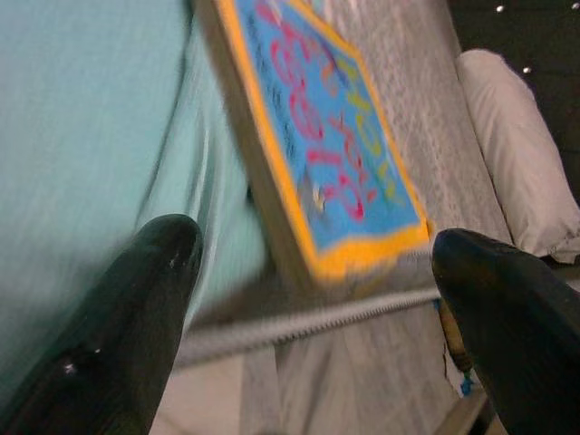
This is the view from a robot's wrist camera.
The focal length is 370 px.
pale pillow in frame: Yes
distance from camera to the book located at (335, 154): 18.4 centimeters
the surface at (386, 381) distance from lens: 96.4 centimeters
line length the surface at (189, 181) to the surface at (170, 167): 0.8 centimeters
